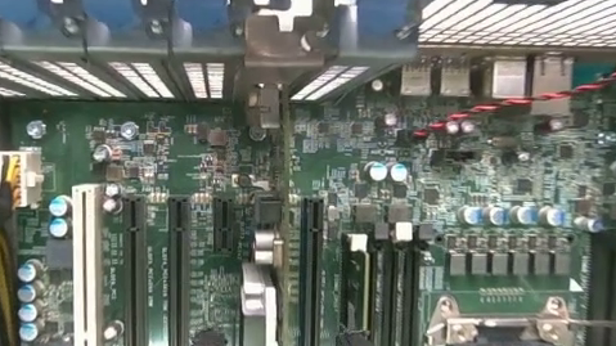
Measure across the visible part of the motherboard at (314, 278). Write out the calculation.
True span ~ 27.4 cm
Opposite edges: (20, 304), (591, 255)
Span in pixels = sqrt((591 - 20)**2 + (304 - 255)**2) = 573 px
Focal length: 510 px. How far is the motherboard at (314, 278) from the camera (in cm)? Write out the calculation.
Distance from the camera = focal length * true span / span in pixels = 510 * 27.4 / 573 = 24.4 cm
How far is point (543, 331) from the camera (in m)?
0.244
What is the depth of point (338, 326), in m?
0.242
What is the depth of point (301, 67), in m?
0.126
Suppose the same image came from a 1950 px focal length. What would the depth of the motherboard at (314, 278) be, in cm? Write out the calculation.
Distance from the camera = focal length * true span / span in pixels = 1950 * 27.4 / 573 = 93.2 cm
